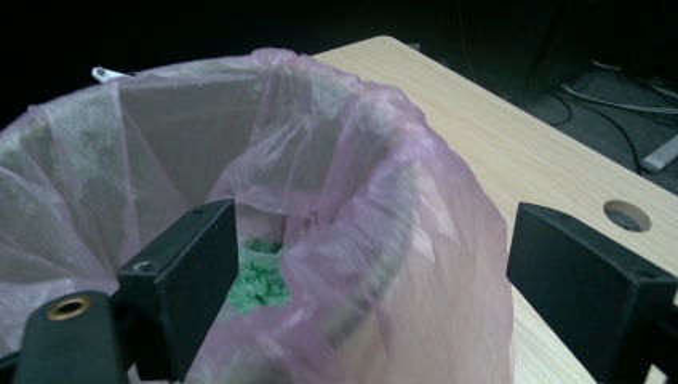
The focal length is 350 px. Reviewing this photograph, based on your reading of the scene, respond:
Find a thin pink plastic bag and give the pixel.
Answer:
(384, 210)

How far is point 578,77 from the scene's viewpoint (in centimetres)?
185.4

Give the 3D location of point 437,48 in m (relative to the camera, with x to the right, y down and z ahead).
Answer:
(0.472, -0.682, 1.653)

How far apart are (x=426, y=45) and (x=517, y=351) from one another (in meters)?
1.538

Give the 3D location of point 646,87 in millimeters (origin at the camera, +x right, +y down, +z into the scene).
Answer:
(1605, -544, 1798)

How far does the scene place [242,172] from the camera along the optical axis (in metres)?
0.282

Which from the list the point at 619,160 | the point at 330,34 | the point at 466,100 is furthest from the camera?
the point at 619,160

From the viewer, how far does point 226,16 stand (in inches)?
37.47

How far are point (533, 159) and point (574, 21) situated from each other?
1.282 meters

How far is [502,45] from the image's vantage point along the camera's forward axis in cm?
150.8

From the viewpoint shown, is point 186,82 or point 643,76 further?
point 643,76

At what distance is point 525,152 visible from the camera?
0.485 meters

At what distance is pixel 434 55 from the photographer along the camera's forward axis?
5.462 feet

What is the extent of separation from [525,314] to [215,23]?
98.9 centimetres

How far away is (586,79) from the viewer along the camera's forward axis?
72.95 inches

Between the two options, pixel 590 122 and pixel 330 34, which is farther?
pixel 590 122

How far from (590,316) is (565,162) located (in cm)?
48.3

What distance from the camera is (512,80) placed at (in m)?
1.574
